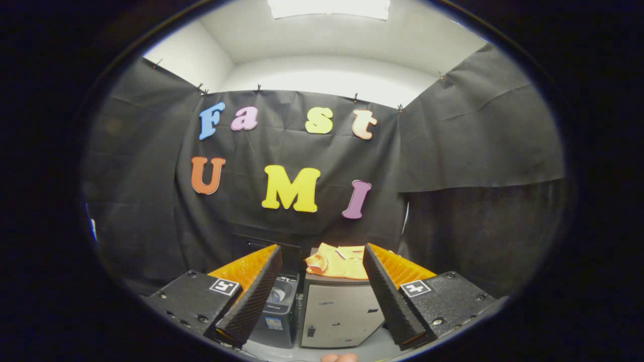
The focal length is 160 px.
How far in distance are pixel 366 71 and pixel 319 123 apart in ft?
3.183

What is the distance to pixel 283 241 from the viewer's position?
1.017 meters

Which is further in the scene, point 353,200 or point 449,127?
point 353,200

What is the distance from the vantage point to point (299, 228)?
102.9 cm

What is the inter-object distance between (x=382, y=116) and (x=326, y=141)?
0.554 metres

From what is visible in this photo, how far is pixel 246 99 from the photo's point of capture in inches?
44.09

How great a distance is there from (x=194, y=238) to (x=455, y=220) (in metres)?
1.787

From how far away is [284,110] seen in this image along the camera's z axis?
1130 millimetres

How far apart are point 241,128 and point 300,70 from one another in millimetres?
908

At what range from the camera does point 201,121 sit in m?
1.049

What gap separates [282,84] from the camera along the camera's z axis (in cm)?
119.7

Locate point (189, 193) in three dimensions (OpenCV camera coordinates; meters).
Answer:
(-1.061, 0.111, 0.970)

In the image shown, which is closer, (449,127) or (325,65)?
(449,127)

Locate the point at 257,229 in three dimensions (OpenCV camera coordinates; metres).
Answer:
(-0.444, 0.378, 1.015)

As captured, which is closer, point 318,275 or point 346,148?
point 318,275

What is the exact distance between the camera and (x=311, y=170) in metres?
1.073

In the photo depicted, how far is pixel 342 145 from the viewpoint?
111.0 centimetres
